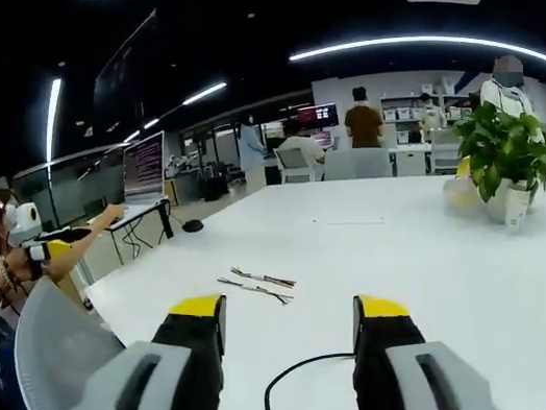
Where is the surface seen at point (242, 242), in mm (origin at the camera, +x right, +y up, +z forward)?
(-89, -109, 627)

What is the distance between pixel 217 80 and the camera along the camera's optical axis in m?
4.155

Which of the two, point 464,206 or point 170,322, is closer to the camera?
point 170,322

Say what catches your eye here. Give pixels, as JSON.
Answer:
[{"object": "cables", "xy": [255, 287]}, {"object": "black cord", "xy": [283, 374]}, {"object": "potted plant", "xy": [506, 157]}]

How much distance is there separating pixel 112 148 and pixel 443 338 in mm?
6480

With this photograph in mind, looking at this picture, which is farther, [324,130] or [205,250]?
[324,130]

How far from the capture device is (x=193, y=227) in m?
0.787

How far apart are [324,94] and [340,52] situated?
1364 mm

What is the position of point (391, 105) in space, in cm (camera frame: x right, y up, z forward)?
(273.2, 231.2, 419.9)

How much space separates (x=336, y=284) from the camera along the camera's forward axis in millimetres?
368

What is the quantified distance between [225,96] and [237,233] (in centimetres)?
547.4

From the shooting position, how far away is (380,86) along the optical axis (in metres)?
4.251

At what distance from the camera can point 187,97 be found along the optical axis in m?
4.505

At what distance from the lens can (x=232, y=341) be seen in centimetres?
27.6

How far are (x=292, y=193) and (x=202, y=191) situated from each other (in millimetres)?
4540

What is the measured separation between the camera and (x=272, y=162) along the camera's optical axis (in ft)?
15.868

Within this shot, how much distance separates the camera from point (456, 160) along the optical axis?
1.995 meters

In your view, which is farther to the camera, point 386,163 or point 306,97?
point 306,97
